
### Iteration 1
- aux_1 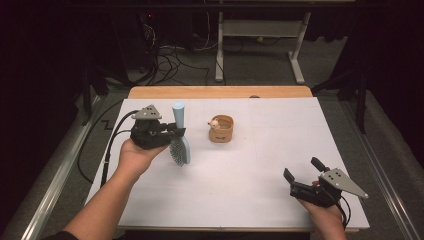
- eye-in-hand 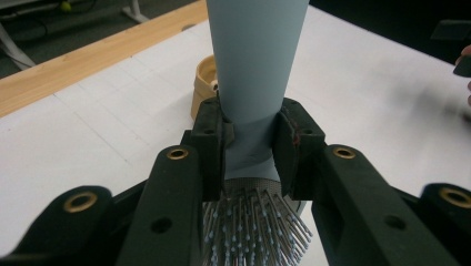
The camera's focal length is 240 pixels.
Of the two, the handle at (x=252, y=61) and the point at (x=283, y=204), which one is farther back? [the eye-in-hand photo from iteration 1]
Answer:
point at (x=283, y=204)
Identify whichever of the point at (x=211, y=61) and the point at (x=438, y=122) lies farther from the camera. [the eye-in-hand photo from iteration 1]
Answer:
point at (x=438, y=122)

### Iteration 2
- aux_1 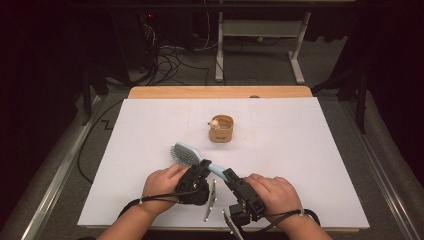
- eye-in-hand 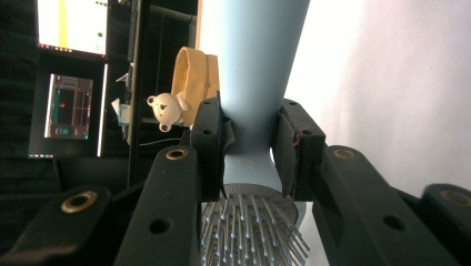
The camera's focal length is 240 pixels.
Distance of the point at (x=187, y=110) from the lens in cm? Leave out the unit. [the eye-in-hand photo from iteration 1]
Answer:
32.0
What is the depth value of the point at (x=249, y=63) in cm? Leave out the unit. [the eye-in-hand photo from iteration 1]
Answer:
7.4
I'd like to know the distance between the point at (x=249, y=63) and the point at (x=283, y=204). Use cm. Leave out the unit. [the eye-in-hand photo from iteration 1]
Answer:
5.6
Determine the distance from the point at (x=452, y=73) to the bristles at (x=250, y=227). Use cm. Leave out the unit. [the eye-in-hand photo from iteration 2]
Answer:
11.1
